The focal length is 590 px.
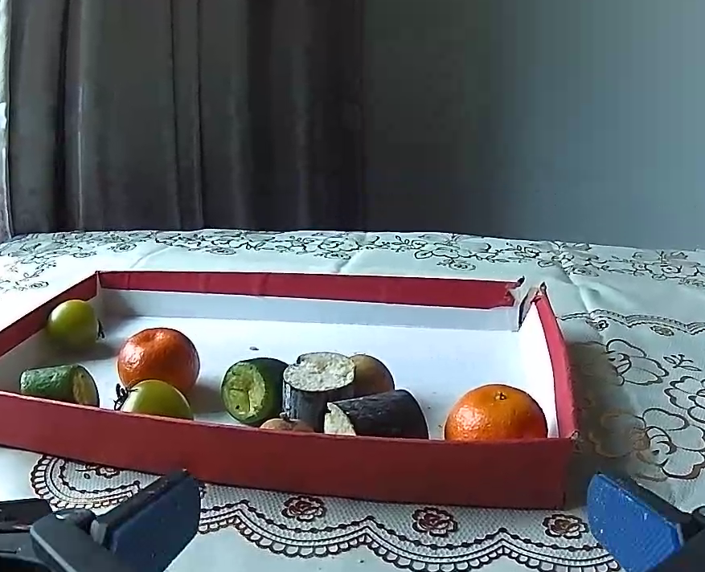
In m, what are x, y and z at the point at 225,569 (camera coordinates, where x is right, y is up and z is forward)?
(-0.047, -0.100, 0.195)

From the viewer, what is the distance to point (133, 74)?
862 mm

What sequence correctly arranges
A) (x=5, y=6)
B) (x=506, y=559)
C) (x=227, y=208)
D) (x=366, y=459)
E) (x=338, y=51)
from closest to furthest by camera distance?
(x=506, y=559) → (x=366, y=459) → (x=5, y=6) → (x=227, y=208) → (x=338, y=51)

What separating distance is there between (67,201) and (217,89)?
340 millimetres

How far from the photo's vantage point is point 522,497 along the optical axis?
22.2cm

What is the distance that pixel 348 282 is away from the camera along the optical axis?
0.405 m

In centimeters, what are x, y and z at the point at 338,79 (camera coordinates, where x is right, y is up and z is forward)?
(-3.6, 47.6, 133.5)

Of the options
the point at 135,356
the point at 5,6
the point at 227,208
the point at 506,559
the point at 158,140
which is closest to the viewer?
the point at 506,559

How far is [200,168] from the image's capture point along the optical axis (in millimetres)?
1009

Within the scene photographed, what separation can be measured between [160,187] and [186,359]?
2.340ft

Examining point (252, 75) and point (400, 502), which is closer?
point (400, 502)

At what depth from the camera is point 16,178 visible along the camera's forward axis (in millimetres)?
745

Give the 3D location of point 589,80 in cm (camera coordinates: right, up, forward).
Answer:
(45.0, 40.5, 105.5)

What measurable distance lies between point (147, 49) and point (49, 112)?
200mm

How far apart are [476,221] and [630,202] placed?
0.336 metres

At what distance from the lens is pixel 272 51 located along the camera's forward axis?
118.8cm

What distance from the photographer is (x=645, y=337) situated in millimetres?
388

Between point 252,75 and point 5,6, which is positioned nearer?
point 5,6

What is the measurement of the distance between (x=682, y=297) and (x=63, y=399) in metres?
0.478

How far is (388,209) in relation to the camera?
4.535ft

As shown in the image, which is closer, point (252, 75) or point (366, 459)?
point (366, 459)

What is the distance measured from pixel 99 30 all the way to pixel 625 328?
0.785 metres

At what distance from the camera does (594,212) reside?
3.626 feet
